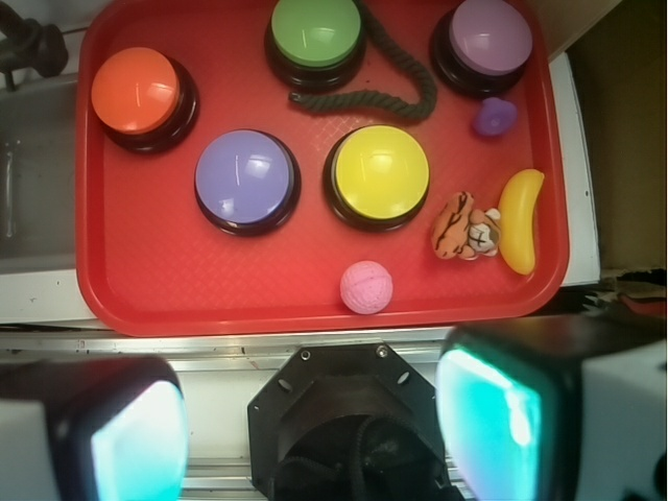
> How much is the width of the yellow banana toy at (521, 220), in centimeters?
2.7
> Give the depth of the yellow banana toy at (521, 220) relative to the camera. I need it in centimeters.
27.1
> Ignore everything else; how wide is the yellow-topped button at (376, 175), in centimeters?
7.1
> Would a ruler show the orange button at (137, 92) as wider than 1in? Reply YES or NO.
YES
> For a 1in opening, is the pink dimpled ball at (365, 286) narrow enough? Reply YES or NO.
NO
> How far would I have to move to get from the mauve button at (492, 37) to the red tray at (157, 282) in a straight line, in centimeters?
34.0
